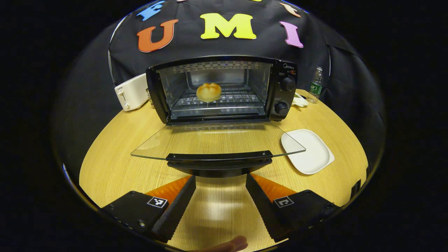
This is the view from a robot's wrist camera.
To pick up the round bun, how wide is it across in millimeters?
65
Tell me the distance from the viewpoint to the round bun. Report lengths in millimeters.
267
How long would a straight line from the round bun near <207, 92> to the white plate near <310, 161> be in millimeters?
307
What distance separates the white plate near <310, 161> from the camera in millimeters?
177
